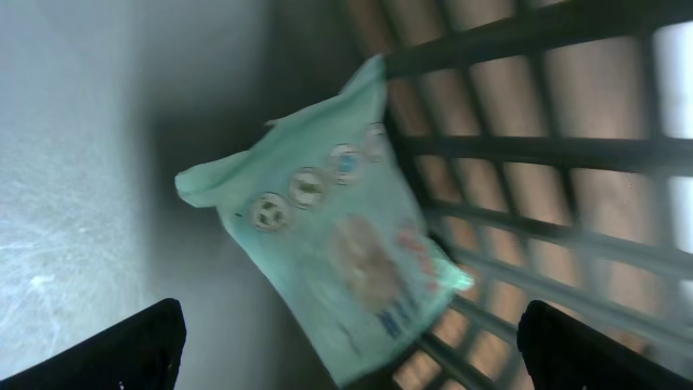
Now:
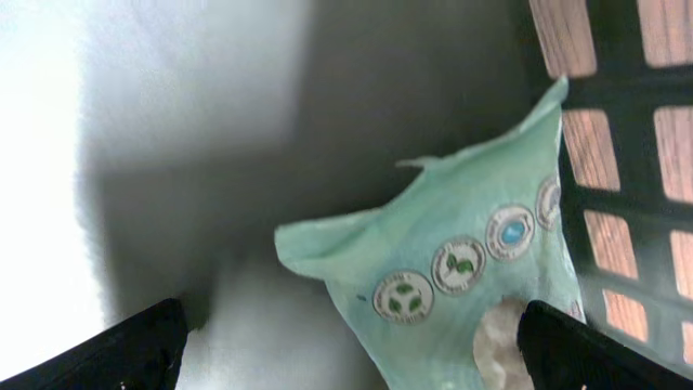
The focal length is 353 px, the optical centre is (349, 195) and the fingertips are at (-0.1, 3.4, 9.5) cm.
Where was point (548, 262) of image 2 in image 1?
[380, 186]
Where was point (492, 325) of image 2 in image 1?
[343, 232]
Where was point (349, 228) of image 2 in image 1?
[228, 166]
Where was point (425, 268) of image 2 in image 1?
[282, 190]
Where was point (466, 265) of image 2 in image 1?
[313, 188]
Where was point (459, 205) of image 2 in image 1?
[304, 147]
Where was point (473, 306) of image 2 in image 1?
[324, 217]
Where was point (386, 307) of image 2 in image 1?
[257, 220]
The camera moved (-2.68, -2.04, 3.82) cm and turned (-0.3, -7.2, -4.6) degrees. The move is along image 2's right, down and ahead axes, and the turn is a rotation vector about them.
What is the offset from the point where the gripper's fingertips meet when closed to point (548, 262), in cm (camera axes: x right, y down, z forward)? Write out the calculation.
Same point in image 1: (380, 186)
Lens distortion: small
With the camera's turn undone = (380, 186) rotated by (0.3, 7.2, 4.6) degrees = (426, 188)
Shift in x = 426 - 548 = -122 px
Pixels from centre = 426 - 349 = 77 px
Depth = (focal length * move right - pixels from centre * move ahead) / shift = (353 * (-2.68) - 77 * 3.82) / (-122) = (-946.04 - 294.14) / (-122) = -1240.18 / (-122) = 10.2 cm
Right of the camera = (x - centre x) * depth / focal length = (548 - 349) * 10.2 / 353 = 5.8 cm
Down from the camera = (y - centre y) * depth / focal length = (262 - 195) * 10.2 / 353 = 1.9 cm
Offset = (right, down, depth) - fingertips = (5.8, 1.9, 10.2) - (-0.1, 3.4, 9.5) = (5.9, -1.5, 0.7) cm
Is that point where the fingertips would close? no
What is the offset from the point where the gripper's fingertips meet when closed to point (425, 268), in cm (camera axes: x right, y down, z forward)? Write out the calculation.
Same point in image 1: (282, 190)
Lens distortion: small
With the camera's turn undone = (282, 190) rotated by (0.3, 7.2, 4.6) degrees = (328, 185)
Shift in x = 328 - 425 = -97 px
Pixels from centre = 328 - 349 = -21 px
Depth = (focal length * move right - pixels from centre * move ahead) / shift = (353 * (-2.68) - (-21) * 3.82) / (-97) = (-946.04 - (-80.22)) / (-97) = -865.82 / (-97) = 8.9 cm
Right of the camera = (x - centre x) * depth / focal length = (425 - 349) * 8.9 / 353 = 1.9 cm
Down from the camera = (y - centre y) * depth / focal length = (268 - 195) * 8.9 / 353 = 1.8 cm
Offset = (right, down, depth) - fingertips = (1.9, 1.8, 8.9) - (-0.1, 3.4, 9.5) = (2.0, -1.6, -0.6) cm
Is that point where the fingertips would close? maybe
